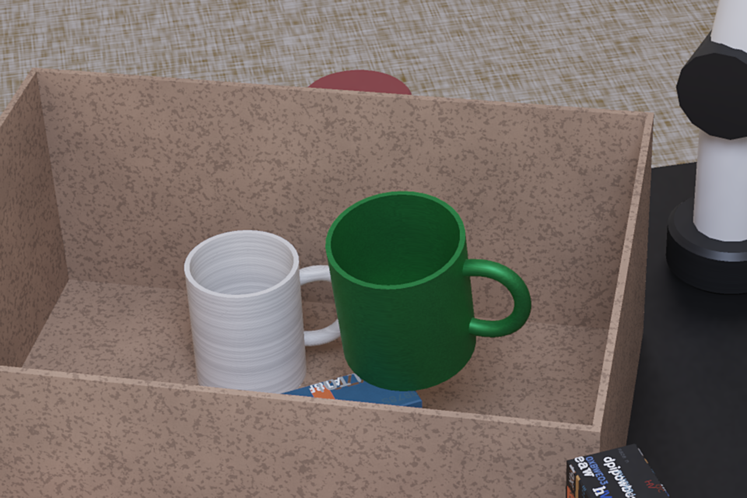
Q1. Is it the point at (358, 236) or the point at (516, 427) that's closer to the camera? Use a full sentence.
A1. Of the point at (358, 236) and the point at (516, 427), the camera is closer to the point at (516, 427).

Q2. How far is the mug at pixel (419, 313) from where the picture was taken? Measure in m. No need to be exact. Use a full sentence.
A2. The mug at pixel (419, 313) sits 1.1 meters from the camera.

Q3. Of the point at (229, 78) and the point at (632, 400), is the latter farther from the camera?
A3. No

